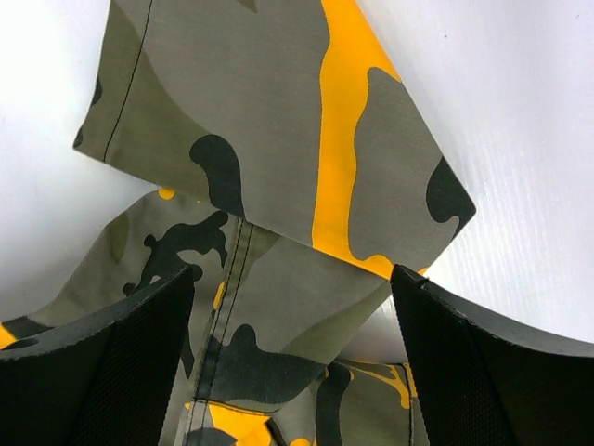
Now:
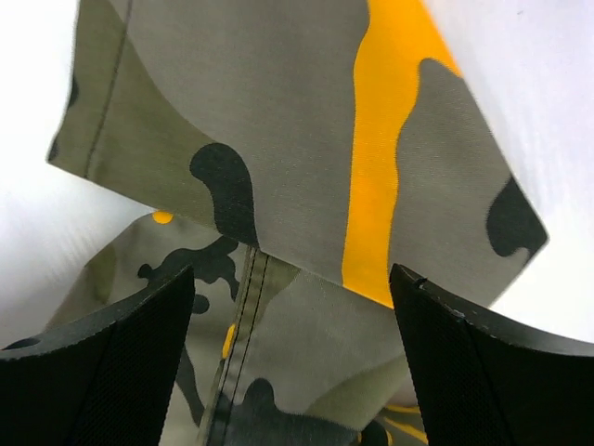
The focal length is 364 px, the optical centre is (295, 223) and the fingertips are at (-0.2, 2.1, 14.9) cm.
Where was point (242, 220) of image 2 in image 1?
[231, 196]
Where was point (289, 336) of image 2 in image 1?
[268, 290]
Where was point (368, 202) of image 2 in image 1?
[332, 180]
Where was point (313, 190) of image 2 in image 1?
[289, 171]
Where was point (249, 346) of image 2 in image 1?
[235, 299]
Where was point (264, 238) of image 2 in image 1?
[250, 210]
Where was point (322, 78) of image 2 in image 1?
[295, 83]
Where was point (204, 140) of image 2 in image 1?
[202, 132]
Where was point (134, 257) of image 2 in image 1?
[142, 227]
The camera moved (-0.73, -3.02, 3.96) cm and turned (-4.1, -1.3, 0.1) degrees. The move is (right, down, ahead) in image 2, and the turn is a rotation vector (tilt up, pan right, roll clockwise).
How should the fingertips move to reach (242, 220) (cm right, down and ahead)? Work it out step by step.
In image 1: (231, 196)
Lens distortion: small
With the camera's turn undone = (231, 196) rotated by (4.1, 1.3, -0.1) degrees = (239, 170)
Disparity in y = 170 − 220 = -50 px
Pixels from centre = 170 − 223 = -53 px
Depth = (focal length × move down − pixels from centre × move ahead) ÷ disparity = (364 × (-3.02) − (-53) × 3.96) ÷ (-50) = (-1099.28 − (-209.88)) ÷ (-50) = -889.4 ÷ (-50) = 17.8 cm
Right of the camera = (x − centre x) × depth ÷ focal length = (242 − 295) × 17.8 ÷ 364 = -2.6 cm
Down from the camera = (y − centre y) × depth ÷ focal length = (220 − 223) × 17.8 ÷ 364 = -0.1 cm
Offset = (right, down, depth) − fingertips = (-2.6, -0.1, 17.8) − (-0.2, 2.1, 14.9) = (-2.4, -2.2, 2.9) cm
Between the fingers? no
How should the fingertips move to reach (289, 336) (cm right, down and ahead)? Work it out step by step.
In image 1: (268, 290)
Lens distortion: small
With the camera's turn undone = (268, 290) rotated by (4.1, 1.3, -0.1) degrees = (277, 263)
Disparity in y = 263 − 336 = -73 px
Pixels from centre = 263 − 223 = 40 px
Depth = (focal length × move down − pixels from centre × move ahead) ÷ disparity = (364 × (-3.02) − 40 × 3.96) ÷ (-73) = (-1099.28 − 158.4) ÷ (-73) = -1257.68 ÷ (-73) = 17.2 cm
Right of the camera = (x − centre x) × depth ÷ focal length = (289 − 295) × 17.2 ÷ 364 = -0.3 cm
Down from the camera = (y − centre y) × depth ÷ focal length = (336 − 223) × 17.2 ÷ 364 = 5.3 cm
Offset = (right, down, depth) − fingertips = (-0.3, 5.3, 17.2) − (-0.2, 2.1, 14.9) = (-0.1, 3.2, 2.3) cm
Between the fingers? no
